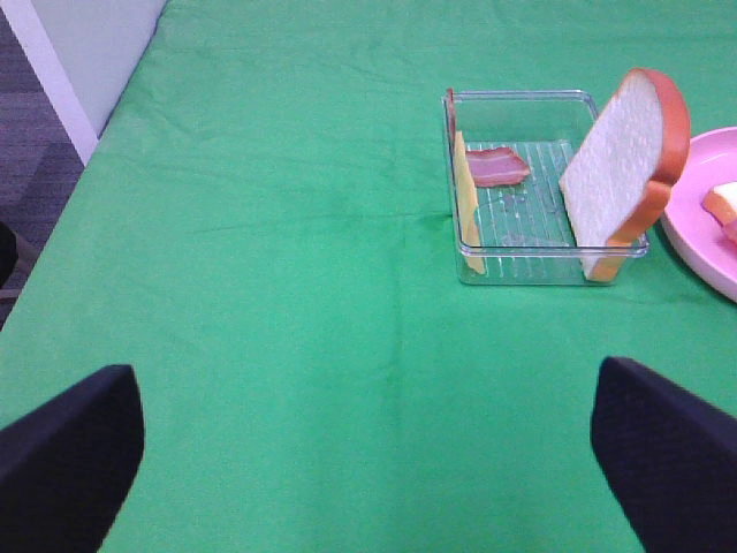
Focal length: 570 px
(1) Give me the direct distance from the point at column 659, row 354 to the point at column 703, row 394. (in centimetres) Reply in plain English.
Solution: Looks like 3.6 centimetres.
(2) hey which is further back, the point at column 703, row 27 or the point at column 348, row 365
Reply in plain English.
Solution: Farther: the point at column 703, row 27
(3) Is the point at column 662, row 97 or is the point at column 418, row 98 the farther one from the camera? Reply in plain English.
Solution: The point at column 418, row 98.
